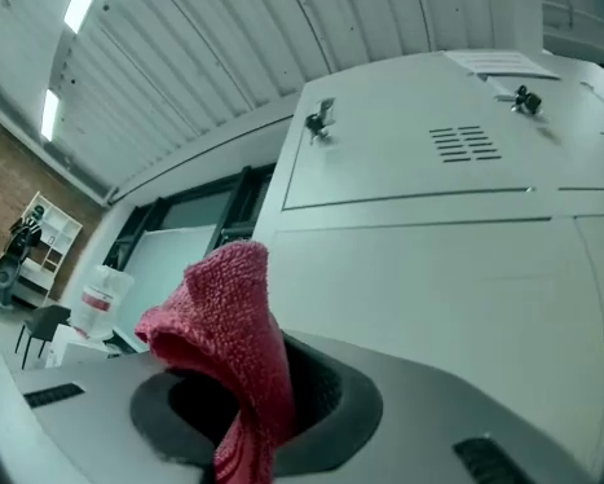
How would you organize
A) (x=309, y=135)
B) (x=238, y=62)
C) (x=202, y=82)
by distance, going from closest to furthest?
(x=309, y=135) → (x=238, y=62) → (x=202, y=82)

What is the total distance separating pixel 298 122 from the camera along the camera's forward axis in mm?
326

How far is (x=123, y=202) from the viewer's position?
262.0 centimetres

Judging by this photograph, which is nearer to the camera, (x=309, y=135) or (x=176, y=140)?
(x=309, y=135)

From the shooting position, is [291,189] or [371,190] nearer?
[371,190]

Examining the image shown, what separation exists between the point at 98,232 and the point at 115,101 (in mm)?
2519

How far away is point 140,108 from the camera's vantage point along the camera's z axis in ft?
4.491

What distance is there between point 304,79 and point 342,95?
128.9 cm

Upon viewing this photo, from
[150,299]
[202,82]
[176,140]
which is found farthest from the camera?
[176,140]

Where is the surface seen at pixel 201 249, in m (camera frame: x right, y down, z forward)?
(-0.833, 0.064, 1.480)

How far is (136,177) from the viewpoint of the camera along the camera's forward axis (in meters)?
2.402

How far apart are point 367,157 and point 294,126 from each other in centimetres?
17.9

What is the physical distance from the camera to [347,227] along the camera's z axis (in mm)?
178

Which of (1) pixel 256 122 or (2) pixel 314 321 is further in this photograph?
(1) pixel 256 122

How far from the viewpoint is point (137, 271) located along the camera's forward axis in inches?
69.29

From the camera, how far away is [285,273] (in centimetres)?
17.6

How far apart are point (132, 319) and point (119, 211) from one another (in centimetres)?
240.4

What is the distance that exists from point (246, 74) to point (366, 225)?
5.531 ft

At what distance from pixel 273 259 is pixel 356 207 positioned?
0.094m

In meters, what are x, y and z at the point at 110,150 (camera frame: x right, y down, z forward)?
(-2.825, -1.397, 1.905)

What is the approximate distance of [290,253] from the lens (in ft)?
0.610

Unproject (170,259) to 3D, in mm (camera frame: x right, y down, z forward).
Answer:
(-1250, 179, 1598)

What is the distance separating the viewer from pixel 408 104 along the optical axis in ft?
0.784
